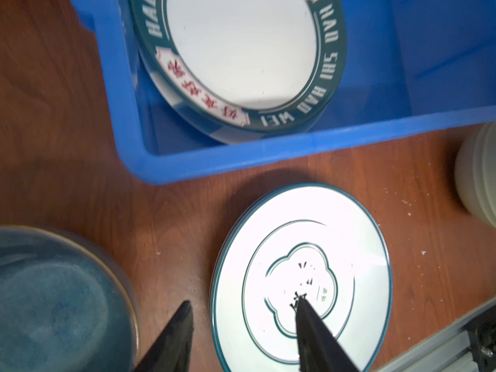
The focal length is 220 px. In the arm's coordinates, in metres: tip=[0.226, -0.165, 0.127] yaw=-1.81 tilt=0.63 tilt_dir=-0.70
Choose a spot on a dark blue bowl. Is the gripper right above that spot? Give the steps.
Dark blue bowl: pixel (24, 303)
Spot straight below the gripper: (205, 253)
Gap right in the picture ≈ -0.132 m
Gap up in the picture ≈ -0.024 m
Picture right, in the arm's axes = (cos(yaw), sin(yaw)) = (cos(-1.81), sin(-1.81)) = (-0.237, -0.972)
Picture up, in the arm's axes = (-sin(yaw), cos(yaw)) = (0.972, -0.237)
Move = gap right · picture right + gap up · picture up = -0.132 · (-0.237, -0.972) + (-0.024) · (0.972, -0.237) = (0.008, 0.134) m
Goal = tip + move = (0.226, -0.165) + (0.008, 0.134) = (0.234, -0.031) m
Length of the move = √(0.008² + 0.134²) = 0.134 m
Lined up (within 0.02 m)? 0.134 ≥ 0.02, so no
